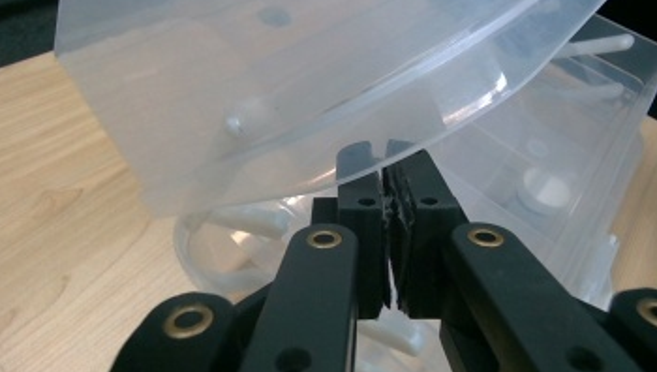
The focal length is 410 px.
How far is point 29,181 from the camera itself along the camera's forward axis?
1.094ft

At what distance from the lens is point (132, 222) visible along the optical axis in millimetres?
322

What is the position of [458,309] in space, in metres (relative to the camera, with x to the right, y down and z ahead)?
(0.024, 0.022, 0.073)

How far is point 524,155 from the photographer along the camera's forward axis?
0.419 metres

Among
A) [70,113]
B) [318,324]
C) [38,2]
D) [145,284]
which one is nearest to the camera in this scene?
[318,324]

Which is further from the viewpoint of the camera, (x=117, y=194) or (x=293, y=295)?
(x=117, y=194)

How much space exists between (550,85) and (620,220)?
7.68 inches

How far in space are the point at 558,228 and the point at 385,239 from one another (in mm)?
346

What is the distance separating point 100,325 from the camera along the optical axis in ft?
0.897

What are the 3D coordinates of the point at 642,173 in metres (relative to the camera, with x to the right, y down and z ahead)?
(0.352, -0.014, 0.436)

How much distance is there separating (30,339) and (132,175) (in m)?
0.137

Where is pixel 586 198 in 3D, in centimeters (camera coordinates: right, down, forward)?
(26.0, 1.2, 39.6)

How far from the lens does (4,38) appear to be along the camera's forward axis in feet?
4.617

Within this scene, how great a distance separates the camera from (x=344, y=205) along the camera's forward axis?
8.6 centimetres

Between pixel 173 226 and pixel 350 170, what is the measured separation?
262 millimetres

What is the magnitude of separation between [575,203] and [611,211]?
0.125ft

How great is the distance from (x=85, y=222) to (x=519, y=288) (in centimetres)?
33.4

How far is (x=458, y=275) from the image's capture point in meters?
0.070

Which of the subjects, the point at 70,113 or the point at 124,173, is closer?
the point at 124,173

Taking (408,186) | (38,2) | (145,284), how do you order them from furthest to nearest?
(38,2), (145,284), (408,186)

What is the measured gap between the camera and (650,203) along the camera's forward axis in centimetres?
40.9

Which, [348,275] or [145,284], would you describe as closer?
[348,275]

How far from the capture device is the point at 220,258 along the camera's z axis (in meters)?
0.312
